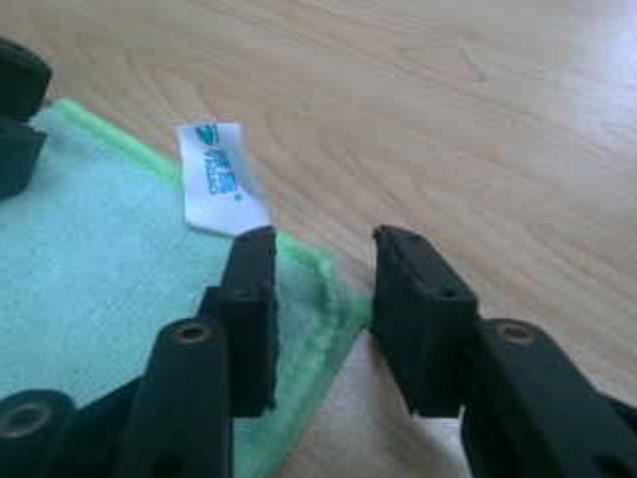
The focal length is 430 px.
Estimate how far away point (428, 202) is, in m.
0.124
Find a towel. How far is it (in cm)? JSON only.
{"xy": [30, 283], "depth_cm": 9.8}
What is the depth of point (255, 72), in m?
0.155
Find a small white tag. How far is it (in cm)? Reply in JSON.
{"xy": [223, 198], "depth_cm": 10.9}
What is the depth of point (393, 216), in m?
0.123
